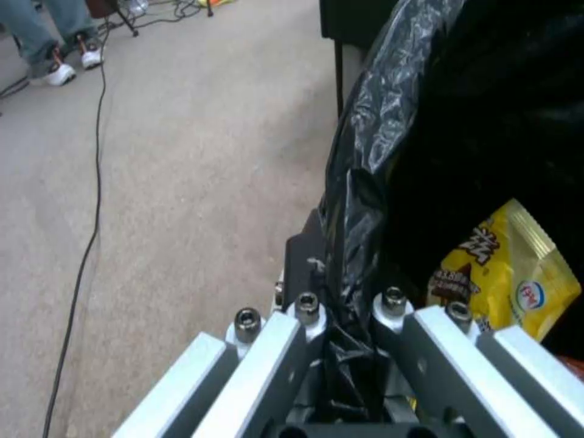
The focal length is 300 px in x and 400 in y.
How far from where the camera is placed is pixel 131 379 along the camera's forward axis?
1.340 feet

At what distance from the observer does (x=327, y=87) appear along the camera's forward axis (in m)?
0.86

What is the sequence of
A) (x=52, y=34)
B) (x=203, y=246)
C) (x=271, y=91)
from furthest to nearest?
(x=52, y=34)
(x=271, y=91)
(x=203, y=246)

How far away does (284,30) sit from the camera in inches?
47.53

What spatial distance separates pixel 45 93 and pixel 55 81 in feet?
0.17

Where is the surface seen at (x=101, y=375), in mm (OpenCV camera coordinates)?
(-273, 165, 422)

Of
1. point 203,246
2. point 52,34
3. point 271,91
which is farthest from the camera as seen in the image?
point 52,34

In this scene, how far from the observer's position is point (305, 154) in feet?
2.18

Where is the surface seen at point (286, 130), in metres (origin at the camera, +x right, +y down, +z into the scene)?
(-0.013, -0.170, 0.735)

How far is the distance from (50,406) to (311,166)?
1.721 ft

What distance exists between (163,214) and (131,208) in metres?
0.09

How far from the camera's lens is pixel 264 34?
1211 mm

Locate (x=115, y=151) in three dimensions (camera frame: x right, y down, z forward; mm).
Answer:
(-488, -145, 814)

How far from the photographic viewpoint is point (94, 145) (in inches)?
33.80

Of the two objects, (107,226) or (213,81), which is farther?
(213,81)

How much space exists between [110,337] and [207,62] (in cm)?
87.9

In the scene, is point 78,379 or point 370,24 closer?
point 78,379

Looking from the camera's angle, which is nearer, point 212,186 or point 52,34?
point 212,186

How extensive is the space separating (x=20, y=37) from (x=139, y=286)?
113.6 centimetres

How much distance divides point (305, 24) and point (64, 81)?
39.38 inches

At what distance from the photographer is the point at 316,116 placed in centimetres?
75.5

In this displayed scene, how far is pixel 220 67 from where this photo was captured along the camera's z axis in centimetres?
106.8

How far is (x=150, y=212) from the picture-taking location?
0.63 m
